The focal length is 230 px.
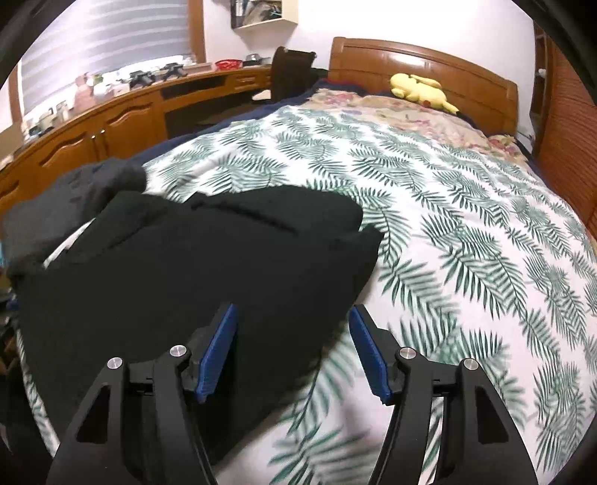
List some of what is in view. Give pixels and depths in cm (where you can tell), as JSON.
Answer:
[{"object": "black garment", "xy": [187, 269], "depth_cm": 14.2}, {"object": "wooden desk", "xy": [112, 119]}]

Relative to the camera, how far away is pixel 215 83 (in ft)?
3.77

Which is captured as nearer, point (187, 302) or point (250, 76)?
point (187, 302)

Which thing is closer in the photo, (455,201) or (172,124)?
(455,201)

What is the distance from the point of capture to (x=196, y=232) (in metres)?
0.16

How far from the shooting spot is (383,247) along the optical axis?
271 millimetres

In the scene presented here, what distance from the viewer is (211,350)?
0.254ft

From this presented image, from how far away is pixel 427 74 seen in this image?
1023 mm

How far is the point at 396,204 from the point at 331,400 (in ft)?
0.99

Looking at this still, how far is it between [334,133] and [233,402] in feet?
2.22

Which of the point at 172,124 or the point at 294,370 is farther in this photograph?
the point at 172,124

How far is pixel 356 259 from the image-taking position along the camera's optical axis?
0.589 ft

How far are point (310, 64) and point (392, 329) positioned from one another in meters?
1.59

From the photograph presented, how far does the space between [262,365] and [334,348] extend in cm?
8.4

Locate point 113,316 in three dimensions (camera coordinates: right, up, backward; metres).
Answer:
(-0.116, -0.044, -0.111)

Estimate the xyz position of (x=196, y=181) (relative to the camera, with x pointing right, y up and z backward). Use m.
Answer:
(-0.178, 0.123, -0.389)

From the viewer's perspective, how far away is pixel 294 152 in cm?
48.9

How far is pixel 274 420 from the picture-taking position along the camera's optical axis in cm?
13.4
